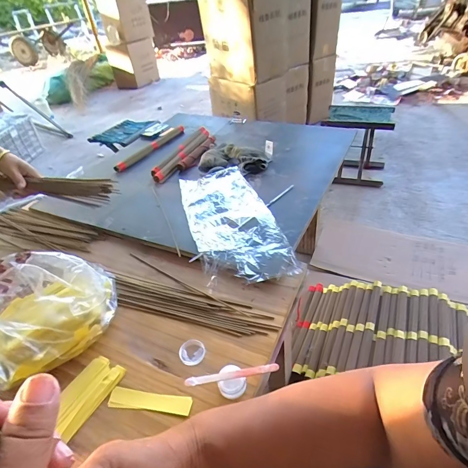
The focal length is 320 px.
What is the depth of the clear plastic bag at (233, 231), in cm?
69.8
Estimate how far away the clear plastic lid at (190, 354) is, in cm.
47.7
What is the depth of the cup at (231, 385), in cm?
42.9
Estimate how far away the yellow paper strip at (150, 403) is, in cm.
43.2
